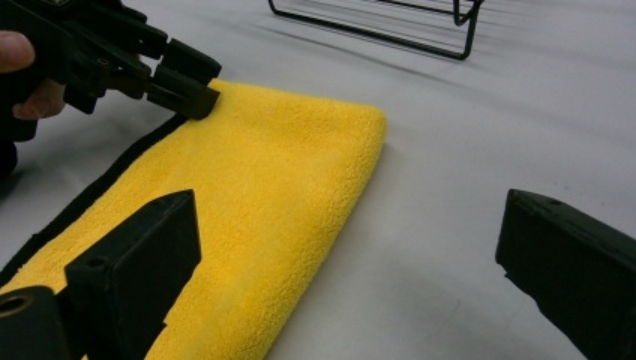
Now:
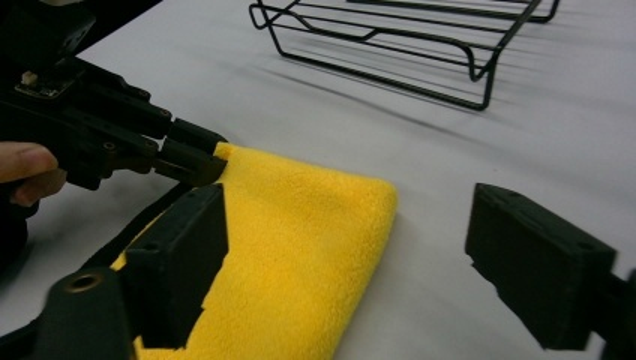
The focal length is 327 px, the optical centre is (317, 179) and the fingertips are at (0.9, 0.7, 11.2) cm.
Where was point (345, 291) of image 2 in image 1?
[340, 196]
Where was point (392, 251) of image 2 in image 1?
[381, 169]
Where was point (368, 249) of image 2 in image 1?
[361, 163]
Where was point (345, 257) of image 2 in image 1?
[340, 168]
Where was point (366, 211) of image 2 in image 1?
[359, 131]
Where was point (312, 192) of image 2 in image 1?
[310, 117]
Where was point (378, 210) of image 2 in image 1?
[370, 131]
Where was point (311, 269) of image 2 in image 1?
[309, 179]
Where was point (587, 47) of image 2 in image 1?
[557, 8]
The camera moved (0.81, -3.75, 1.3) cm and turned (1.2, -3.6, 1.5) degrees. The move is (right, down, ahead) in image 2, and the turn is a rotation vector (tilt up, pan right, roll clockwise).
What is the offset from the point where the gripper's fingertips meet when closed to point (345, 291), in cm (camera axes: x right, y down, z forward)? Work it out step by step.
In image 1: (340, 196)
Lens distortion: small
Without the rotation = (340, 196) rotated by (-1.2, 3.6, -1.5) degrees = (361, 202)
Disparity in y = 202 - 291 = -89 px
Pixels from centre = 202 - 179 = 23 px
Depth = (focal length * move down - pixels from centre * move ahead) / disparity = (327 * (-3.75) - 23 * 1.3) / (-89) = (-1226.25 - 29.9) / (-89) = -1256.15 / (-89) = 14.1 cm
Right of the camera = (x - centre x) * depth / focal length = (345 - 317) * 14.1 / 327 = 1.2 cm
Down from the camera = (y - centre y) * depth / focal length = (291 - 179) * 14.1 / 327 = 4.8 cm
From the fingertips = (right, down, depth) - fingertips = (1.2, 4.8, 14.1) - (0.9, 0.7, 11.2) = (0.3, 4.1, 2.9) cm
Between the fingers? no
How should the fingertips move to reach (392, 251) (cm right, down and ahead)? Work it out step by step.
In image 1: (381, 169)
Lens distortion: small
Without the rotation = (381, 169) rotated by (-1.2, 3.6, -1.5) degrees = (402, 174)
Disparity in y = 174 - 251 = -77 px
Pixels from centre = 174 - 179 = -5 px
Depth = (focal length * move down - pixels from centre * move ahead) / disparity = (327 * (-3.75) - (-5) * 1.3) / (-77) = (-1226.25 - (-6.5)) / (-77) = -1219.75 / (-77) = 15.8 cm
Right of the camera = (x - centre x) * depth / focal length = (392 - 317) * 15.8 / 327 = 3.6 cm
Down from the camera = (y - centre y) * depth / focal length = (251 - 179) * 15.8 / 327 = 3.5 cm
From the fingertips = (right, down, depth) - fingertips = (3.6, 3.5, 15.8) - (0.9, 0.7, 11.2) = (2.7, 2.8, 4.6) cm
Between the fingers? no
